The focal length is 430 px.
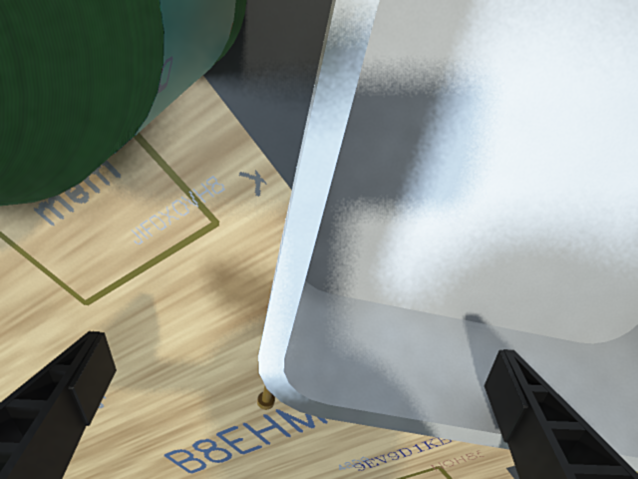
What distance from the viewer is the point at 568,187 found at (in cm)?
12.8

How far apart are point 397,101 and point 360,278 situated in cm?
6.1

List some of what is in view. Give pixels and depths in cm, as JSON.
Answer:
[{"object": "tray", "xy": [464, 218], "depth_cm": 13.5}]

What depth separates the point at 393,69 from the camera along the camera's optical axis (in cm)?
11.1

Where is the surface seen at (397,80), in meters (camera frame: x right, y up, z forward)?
(0.020, 0.041, 0.113)

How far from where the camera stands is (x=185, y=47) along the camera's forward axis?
6.5cm

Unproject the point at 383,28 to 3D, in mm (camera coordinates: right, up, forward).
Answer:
(16, 52, 106)

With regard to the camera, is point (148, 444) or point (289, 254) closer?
point (289, 254)

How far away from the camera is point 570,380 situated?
0.472ft

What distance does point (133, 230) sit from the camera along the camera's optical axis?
0.145 meters

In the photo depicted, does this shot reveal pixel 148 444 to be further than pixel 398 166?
Yes

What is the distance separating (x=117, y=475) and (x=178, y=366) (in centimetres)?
10.1

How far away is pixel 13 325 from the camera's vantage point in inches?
6.76

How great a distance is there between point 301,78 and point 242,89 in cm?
1.6

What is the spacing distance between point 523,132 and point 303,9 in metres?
0.067

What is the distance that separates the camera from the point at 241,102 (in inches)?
4.73

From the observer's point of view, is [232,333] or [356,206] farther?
[232,333]

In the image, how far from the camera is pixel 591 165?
0.124 m
